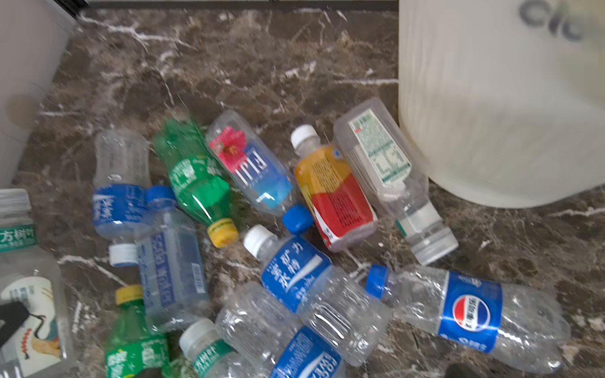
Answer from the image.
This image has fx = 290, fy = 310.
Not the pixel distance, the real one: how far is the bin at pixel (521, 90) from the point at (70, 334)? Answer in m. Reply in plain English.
Roughly 0.388 metres.
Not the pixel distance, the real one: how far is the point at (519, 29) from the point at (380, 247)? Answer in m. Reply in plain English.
Roughly 0.232 metres.
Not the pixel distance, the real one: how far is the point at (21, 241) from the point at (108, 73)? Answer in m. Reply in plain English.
Roughly 0.338 metres.
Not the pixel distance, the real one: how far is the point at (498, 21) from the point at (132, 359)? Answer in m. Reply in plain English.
Roughly 0.393 metres.
